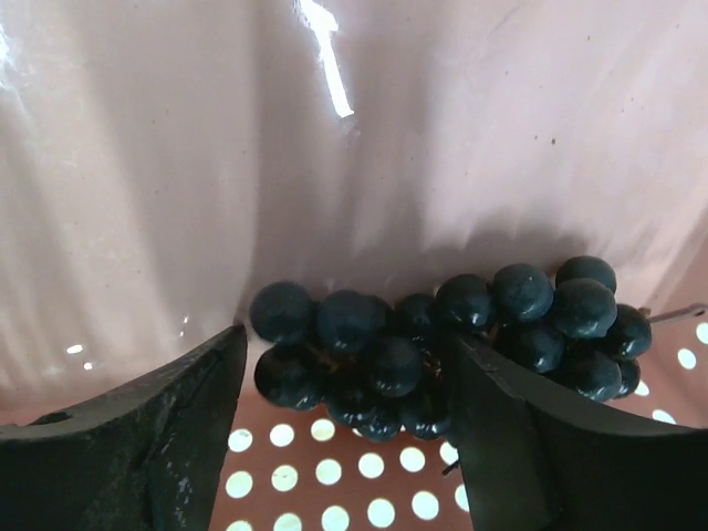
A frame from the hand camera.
the spot at (x=357, y=99) distance from viewpoint: 11.0 centimetres.
depth of the spot at (x=236, y=381): 12.3 centimetres.
the spot at (x=402, y=113)–the spot at (x=407, y=479) distance: 11.6 centimetres.
the spot at (x=407, y=479) distance from lens: 14.5 centimetres.
